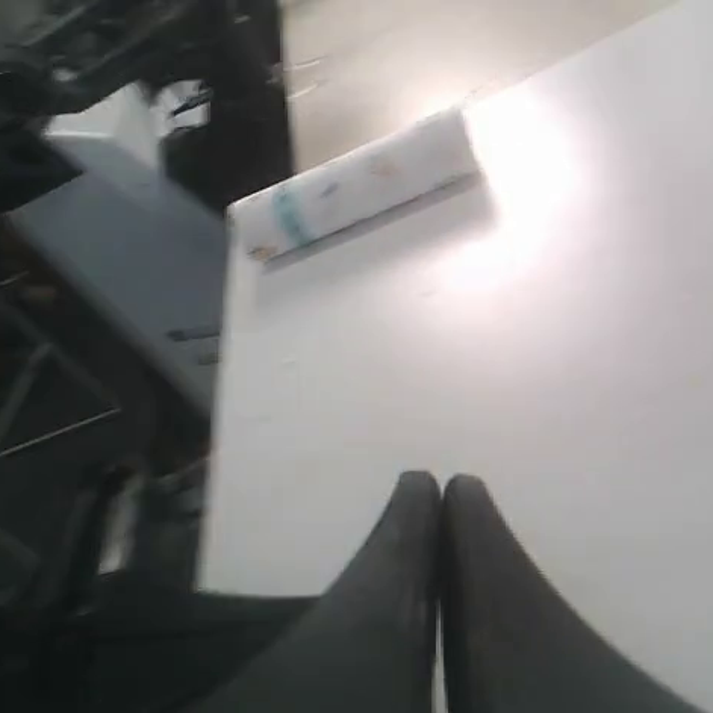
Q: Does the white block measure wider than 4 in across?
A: No.
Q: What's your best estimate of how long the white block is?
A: 9.8 in.
